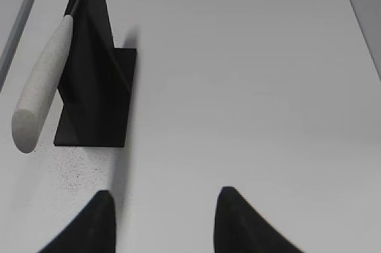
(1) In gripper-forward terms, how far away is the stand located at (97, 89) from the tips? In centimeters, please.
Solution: 28.5 centimeters.
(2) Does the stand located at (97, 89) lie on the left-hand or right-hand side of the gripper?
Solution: Left.
